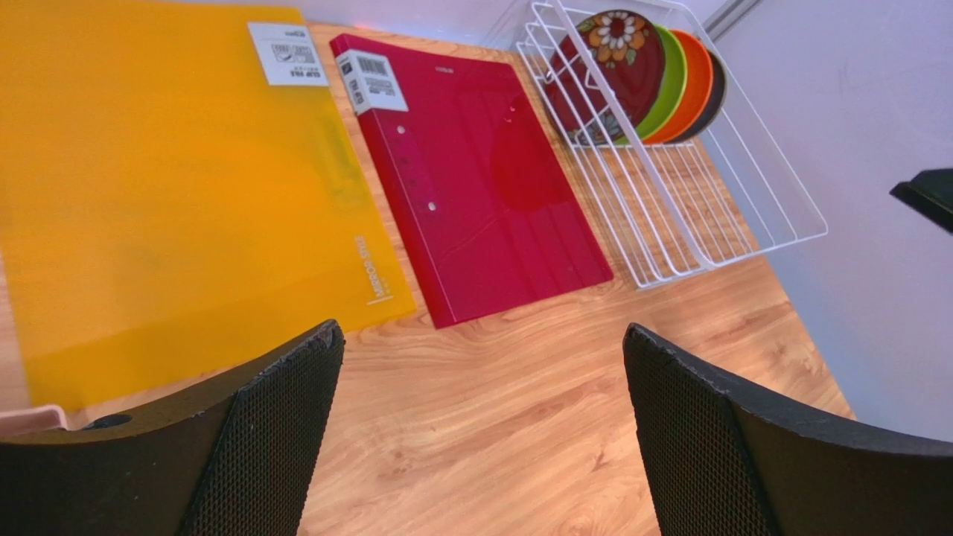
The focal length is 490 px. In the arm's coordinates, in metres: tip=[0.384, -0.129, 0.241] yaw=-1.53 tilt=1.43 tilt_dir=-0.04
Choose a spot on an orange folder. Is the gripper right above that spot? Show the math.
Orange folder: pixel (193, 237)
Spot straight below the gripper: (317, 453)
Offset right in the picture ≈ -0.113 m
Offset up in the picture ≈ 0.132 m
Picture right, in the arm's axes = (cos(yaw), sin(yaw)) = (cos(-1.53), sin(-1.53)) = (0.041, -0.999)
Picture up, in the arm's axes = (-sin(yaw), cos(yaw)) = (0.999, 0.041)
Move = offset right * picture right + offset up * picture up = -0.113 * (0.041, -0.999) + 0.132 * (0.999, 0.041) = (0.127, 0.118) m
New position = tip + move = (0.384, -0.129) + (0.127, 0.118) = (0.511, -0.011) m
Distance to move = sqrt(0.127^2 + 0.118^2) = 0.173 m
Lined up (within 0.02 m)? 0.173 >= 0.02, so no
